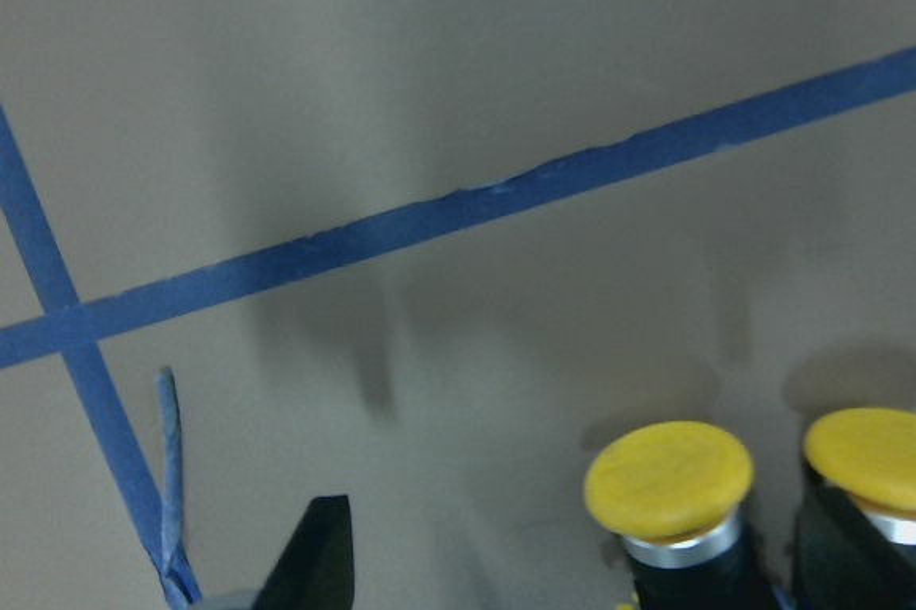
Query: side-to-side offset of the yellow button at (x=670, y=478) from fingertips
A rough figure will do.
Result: That's 0.02 m to the right.
